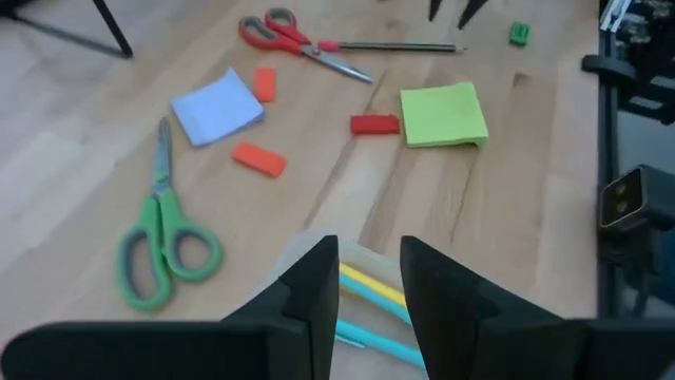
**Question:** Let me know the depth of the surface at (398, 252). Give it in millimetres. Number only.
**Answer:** 274

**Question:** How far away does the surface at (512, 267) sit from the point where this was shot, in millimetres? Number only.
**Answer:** 269

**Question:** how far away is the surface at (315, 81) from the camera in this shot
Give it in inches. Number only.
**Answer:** 15.1

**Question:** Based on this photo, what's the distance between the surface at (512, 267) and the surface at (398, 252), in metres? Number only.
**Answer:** 0.090

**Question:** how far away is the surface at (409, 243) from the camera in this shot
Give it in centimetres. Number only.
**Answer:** 10.1

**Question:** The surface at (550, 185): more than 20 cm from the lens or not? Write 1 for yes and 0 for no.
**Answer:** 1

